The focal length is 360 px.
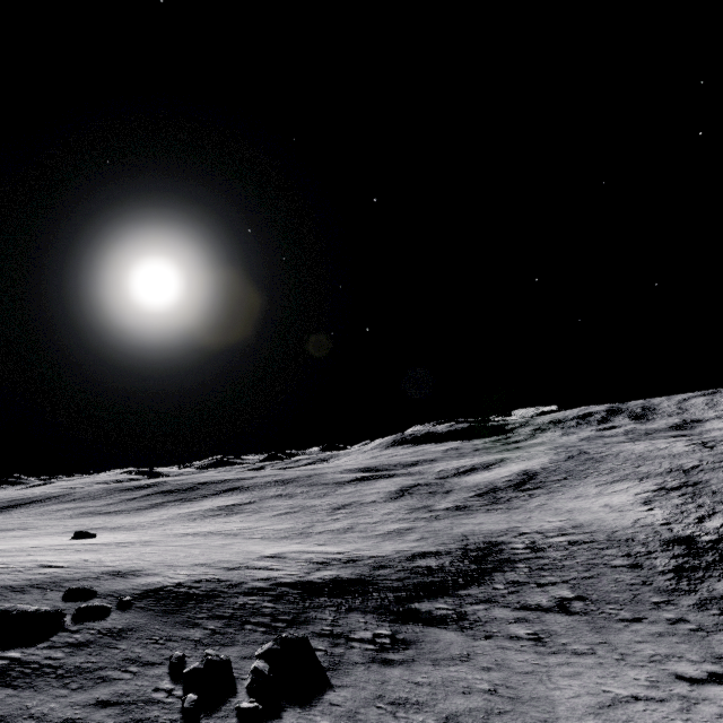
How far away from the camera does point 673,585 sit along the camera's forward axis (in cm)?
1953

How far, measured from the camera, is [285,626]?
14383 mm

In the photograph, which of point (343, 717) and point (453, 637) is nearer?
point (343, 717)

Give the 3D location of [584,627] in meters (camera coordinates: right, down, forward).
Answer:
(9.83, 11.72, 15.93)

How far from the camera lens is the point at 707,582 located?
19609mm

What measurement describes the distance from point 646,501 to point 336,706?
40.4 metres

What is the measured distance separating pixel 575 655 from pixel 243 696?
1228cm

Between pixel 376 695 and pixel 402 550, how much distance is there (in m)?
17.2

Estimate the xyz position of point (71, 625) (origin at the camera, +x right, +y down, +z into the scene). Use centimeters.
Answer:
(-997, 908, 1244)

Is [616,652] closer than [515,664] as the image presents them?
No

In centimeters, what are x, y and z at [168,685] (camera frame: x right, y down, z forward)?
(-532, 893, 998)

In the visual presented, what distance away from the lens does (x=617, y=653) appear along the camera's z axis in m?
14.0

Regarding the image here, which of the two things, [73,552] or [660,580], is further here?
[73,552]

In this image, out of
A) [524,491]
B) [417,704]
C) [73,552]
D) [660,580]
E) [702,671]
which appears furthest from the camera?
[524,491]

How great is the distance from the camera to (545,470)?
195ft

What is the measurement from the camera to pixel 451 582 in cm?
2097

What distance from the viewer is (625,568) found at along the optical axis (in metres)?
22.0

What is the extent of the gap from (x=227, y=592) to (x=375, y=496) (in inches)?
1602

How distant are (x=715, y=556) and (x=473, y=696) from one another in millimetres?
21947

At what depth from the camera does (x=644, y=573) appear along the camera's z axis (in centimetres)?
2127

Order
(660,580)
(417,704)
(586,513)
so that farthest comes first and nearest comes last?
(586,513)
(660,580)
(417,704)

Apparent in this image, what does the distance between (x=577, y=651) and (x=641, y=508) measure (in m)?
27.1

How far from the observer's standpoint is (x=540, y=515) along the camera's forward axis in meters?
36.1
